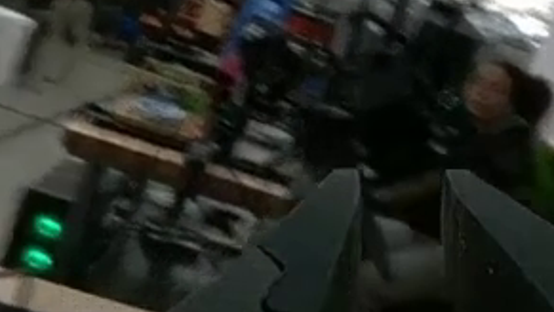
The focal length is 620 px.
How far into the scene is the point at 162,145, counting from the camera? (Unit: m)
about 1.828 metres
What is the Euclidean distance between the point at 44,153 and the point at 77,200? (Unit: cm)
about 217.9 centimetres
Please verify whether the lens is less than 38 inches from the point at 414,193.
yes
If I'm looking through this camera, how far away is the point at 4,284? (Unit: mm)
about 817 millimetres
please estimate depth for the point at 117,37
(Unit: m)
about 5.378 metres
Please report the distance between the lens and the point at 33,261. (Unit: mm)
about 2206 millimetres
